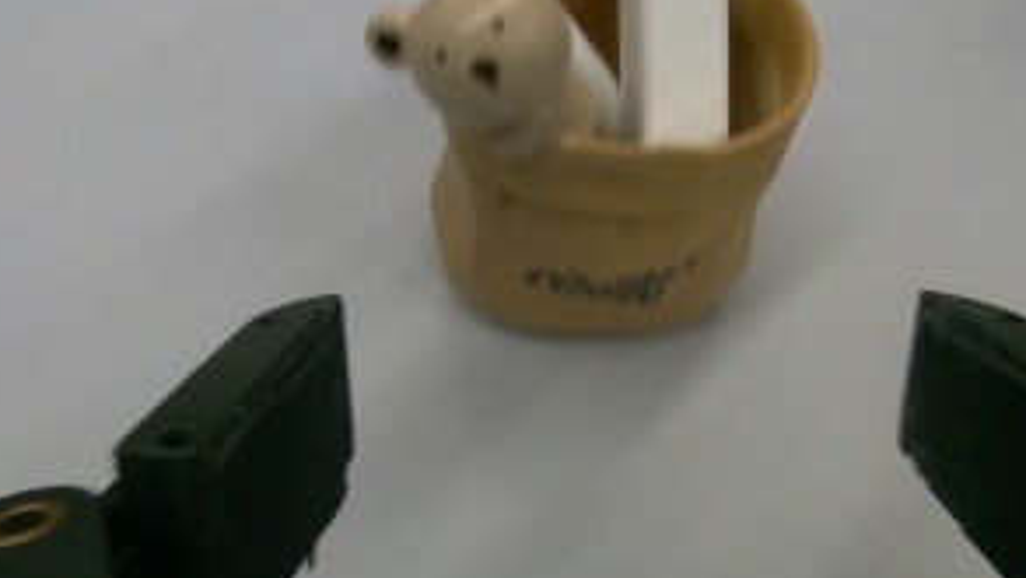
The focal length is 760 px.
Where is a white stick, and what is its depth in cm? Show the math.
Position in the image: (677, 5)
Edges: (621, 10), (726, 10)
Size in the image = 726 - 621 = 105 px
Actual size ≈ 2.1 cm
Distance from the camera = focal length · actual size / size in the image = 760 · 2.1 / 105 = 15.2 cm
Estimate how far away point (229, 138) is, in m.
0.239
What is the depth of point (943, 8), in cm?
27.3
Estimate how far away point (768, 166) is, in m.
0.156
